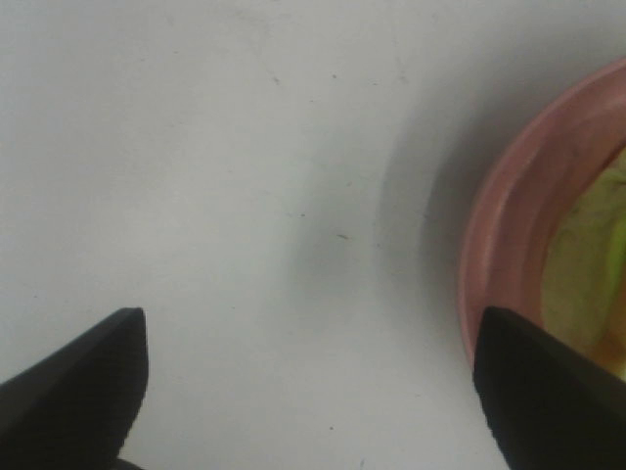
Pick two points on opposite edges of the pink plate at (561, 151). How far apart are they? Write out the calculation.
Actual size: about 13.5 cm
Opposite edges: (466, 349), (596, 73)
Size in the image = sqrt((596 - 466)^2 + (349 - 73)^2) = 305 px
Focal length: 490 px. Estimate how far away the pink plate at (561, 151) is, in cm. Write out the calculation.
Depth = focal length * actual size / size in the image = 490 * 13.5 / 305 = 21.7 cm
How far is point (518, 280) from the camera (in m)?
0.238
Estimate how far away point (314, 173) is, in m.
0.238
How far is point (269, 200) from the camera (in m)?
0.240
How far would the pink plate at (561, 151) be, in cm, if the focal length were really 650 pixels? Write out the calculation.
Depth = focal length * actual size / size in the image = 650 * 13.5 / 305 = 28.8 cm
